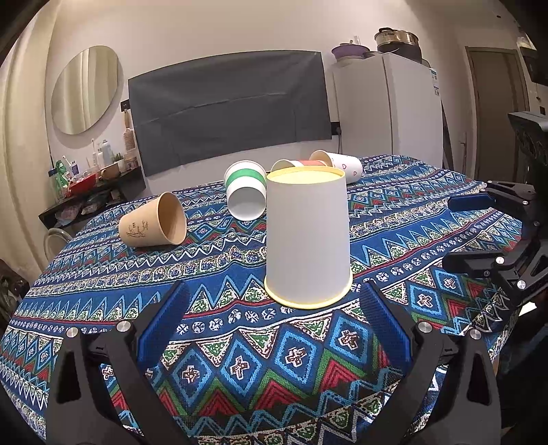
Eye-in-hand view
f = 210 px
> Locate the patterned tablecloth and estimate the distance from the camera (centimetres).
239,359, 11.2 cm
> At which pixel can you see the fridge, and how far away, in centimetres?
387,110, 79.8 cm
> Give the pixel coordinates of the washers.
I can't see the washers here.
